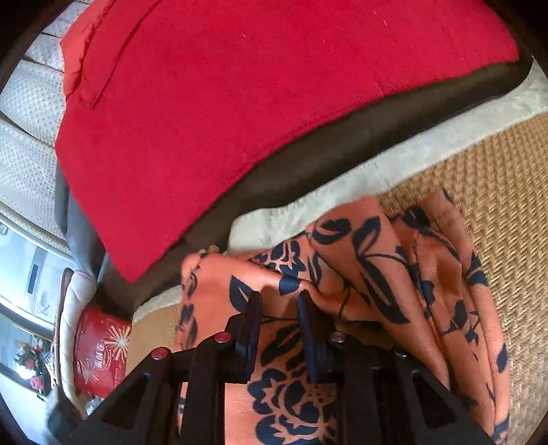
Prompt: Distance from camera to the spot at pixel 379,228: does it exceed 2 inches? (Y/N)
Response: Y.

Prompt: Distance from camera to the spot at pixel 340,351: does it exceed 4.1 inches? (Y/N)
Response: N.

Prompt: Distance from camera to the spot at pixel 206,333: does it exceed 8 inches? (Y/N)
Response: N.

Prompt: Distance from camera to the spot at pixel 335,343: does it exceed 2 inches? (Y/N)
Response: Y.

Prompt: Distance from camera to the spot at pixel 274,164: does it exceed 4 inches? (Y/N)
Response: Y.

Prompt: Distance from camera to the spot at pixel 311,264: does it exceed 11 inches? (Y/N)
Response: N.

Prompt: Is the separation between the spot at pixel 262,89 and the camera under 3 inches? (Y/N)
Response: N.

